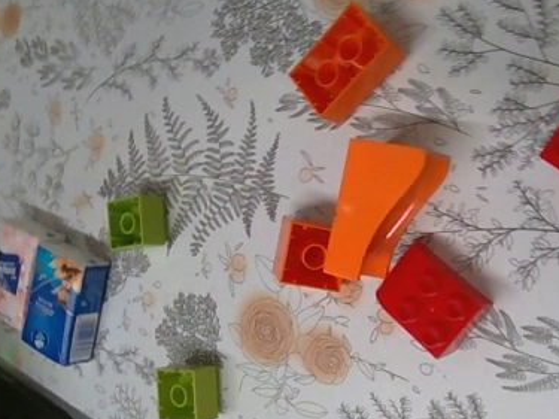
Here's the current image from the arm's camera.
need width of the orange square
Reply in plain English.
I'd put it at 5 cm.
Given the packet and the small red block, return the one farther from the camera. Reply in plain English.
The packet.
